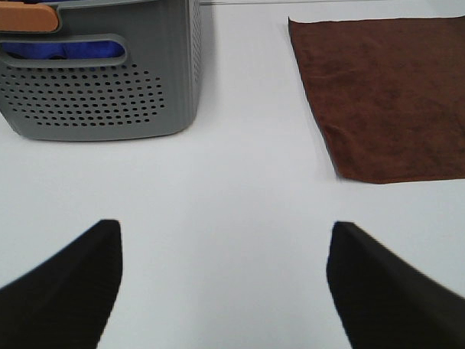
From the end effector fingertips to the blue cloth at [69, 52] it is 0.341 m.
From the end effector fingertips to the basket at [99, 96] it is 0.330 m.
